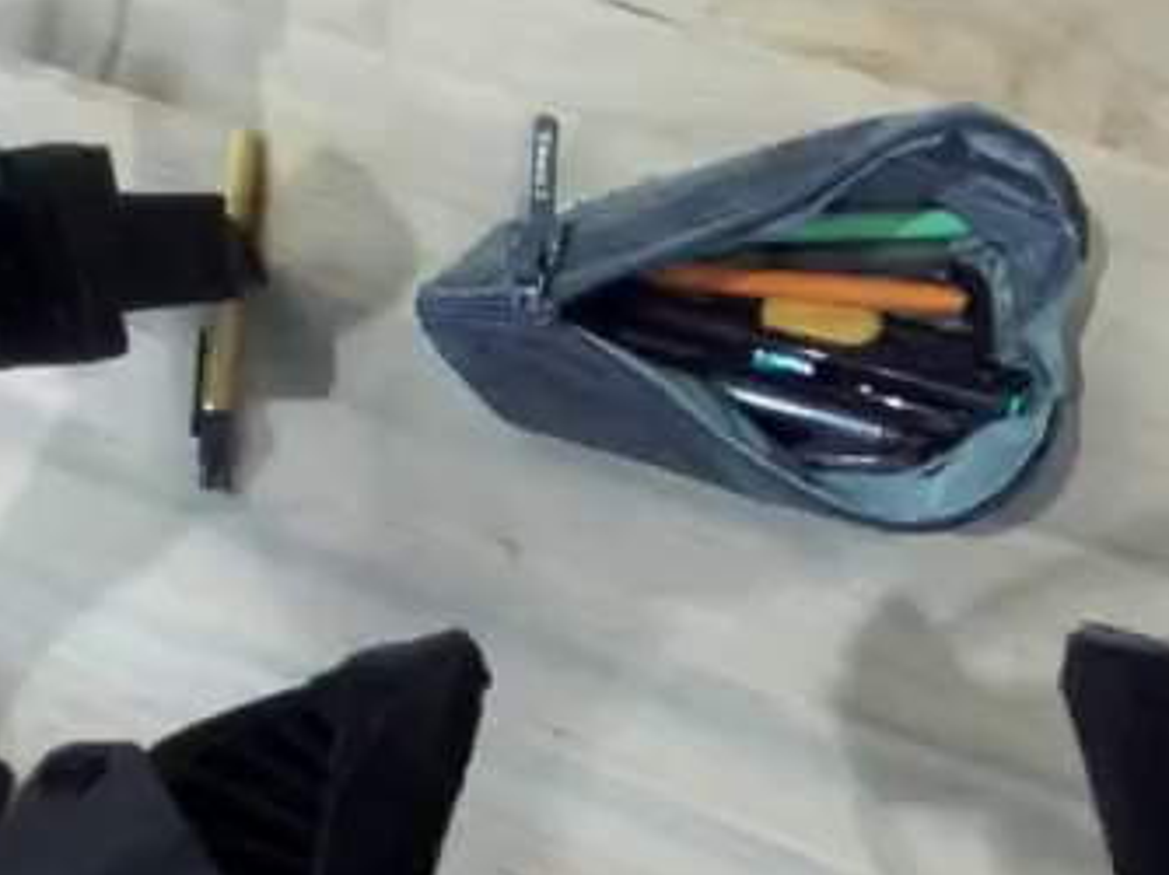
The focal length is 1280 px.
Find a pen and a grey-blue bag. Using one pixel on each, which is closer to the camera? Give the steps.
Pen: at (246, 159), depth ≈ 51.5 cm
Grey-blue bag: at (953, 159), depth ≈ 39.6 cm
Comparison: 39.6 < 51.5
Closer: grey-blue bag
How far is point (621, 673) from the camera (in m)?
0.499
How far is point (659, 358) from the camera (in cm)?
45.1
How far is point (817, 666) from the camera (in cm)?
48.3
